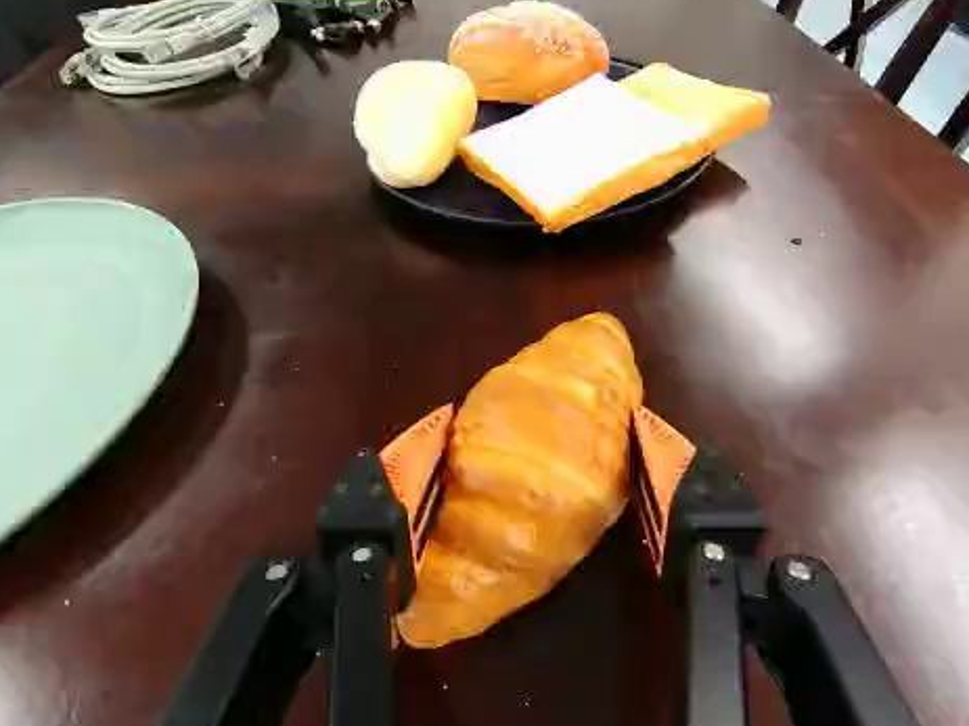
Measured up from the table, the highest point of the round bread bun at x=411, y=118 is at 5.7cm.
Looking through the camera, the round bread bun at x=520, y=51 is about 34.2cm away.
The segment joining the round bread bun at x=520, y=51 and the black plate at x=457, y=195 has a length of 12.1cm.
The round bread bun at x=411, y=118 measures 7.3cm across.
